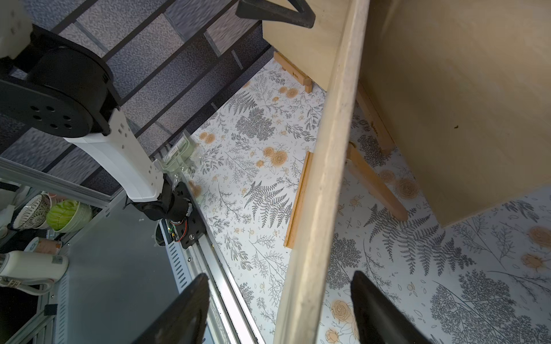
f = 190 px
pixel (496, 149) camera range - 0.213 metres
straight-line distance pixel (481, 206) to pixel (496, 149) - 0.065 metres
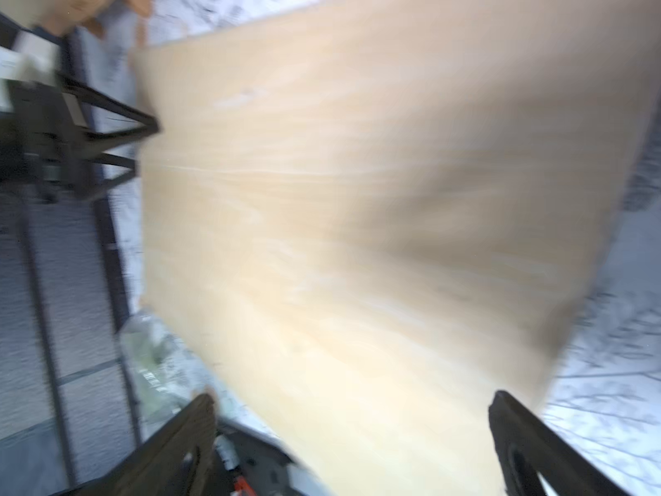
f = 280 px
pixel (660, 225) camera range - 0.091 metres
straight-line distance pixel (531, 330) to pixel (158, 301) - 0.409 metres
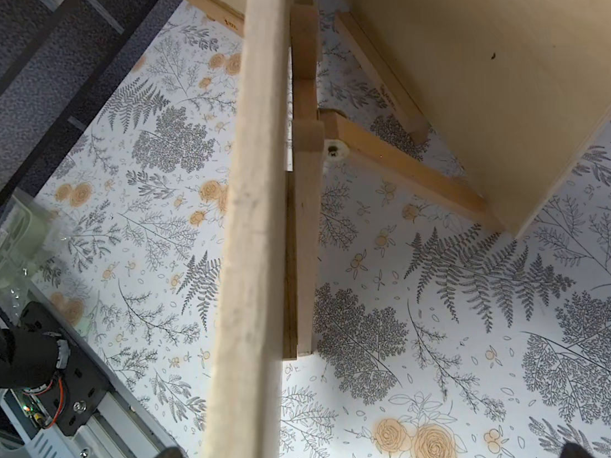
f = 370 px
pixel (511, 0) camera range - 0.235 metres
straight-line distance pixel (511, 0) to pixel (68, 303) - 0.602 metres
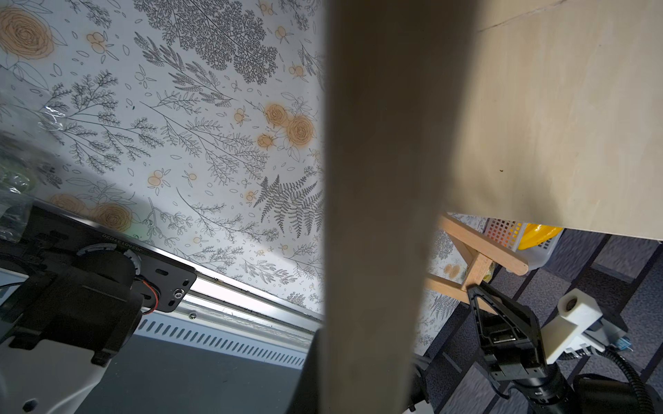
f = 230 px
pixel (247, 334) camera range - 0.436 metres
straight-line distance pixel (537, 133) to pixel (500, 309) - 0.246 metres
